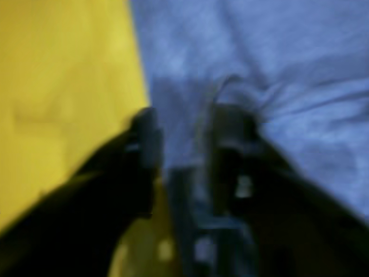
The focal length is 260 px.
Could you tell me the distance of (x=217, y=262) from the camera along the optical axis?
0.434 feet

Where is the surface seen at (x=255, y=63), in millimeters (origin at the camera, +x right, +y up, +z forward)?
(41, 43, 148)

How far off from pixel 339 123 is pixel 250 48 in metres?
0.065

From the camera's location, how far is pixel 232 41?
0.151m

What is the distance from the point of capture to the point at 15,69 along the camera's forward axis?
17.4 centimetres

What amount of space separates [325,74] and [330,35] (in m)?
0.023

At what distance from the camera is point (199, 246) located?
0.445 feet

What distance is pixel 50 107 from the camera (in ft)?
0.544

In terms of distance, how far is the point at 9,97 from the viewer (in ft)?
0.567

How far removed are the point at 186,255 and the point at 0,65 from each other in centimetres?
17.4

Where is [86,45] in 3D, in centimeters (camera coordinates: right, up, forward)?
(-6.2, 5.8, 16.5)

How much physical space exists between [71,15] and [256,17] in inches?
4.60

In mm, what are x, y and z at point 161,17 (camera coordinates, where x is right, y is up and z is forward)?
(-14, 73, 158)

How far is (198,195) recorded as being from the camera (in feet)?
0.459

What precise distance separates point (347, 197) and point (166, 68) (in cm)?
12.2

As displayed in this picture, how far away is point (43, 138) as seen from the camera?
0.541 feet

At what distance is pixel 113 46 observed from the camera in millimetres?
161

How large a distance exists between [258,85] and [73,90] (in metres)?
0.113
